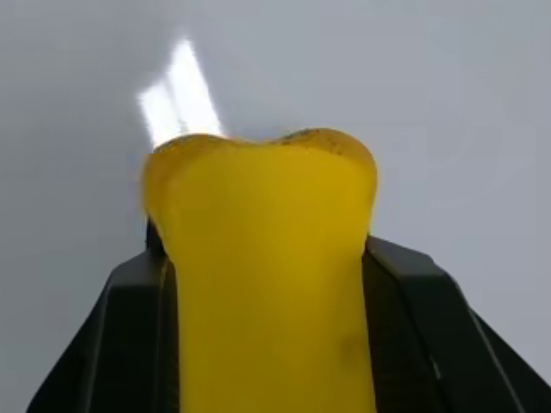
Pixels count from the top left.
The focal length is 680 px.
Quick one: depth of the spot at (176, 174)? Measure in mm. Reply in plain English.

The depth of the spot at (176, 174) is 92 mm.

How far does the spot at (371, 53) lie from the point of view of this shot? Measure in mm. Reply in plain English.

The distance between the lens and the spot at (371, 53) is 130 mm.

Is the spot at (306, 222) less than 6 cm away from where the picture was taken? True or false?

False

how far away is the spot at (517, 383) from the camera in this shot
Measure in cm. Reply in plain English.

In this image, the depth of the spot at (517, 383) is roughly 6.9 cm.

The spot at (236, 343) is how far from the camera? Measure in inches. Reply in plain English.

The spot at (236, 343) has a depth from the camera of 3.2 in.

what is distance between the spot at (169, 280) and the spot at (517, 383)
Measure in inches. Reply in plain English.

From the spot at (169, 280) to the spot at (517, 383) it is 1.6 in.

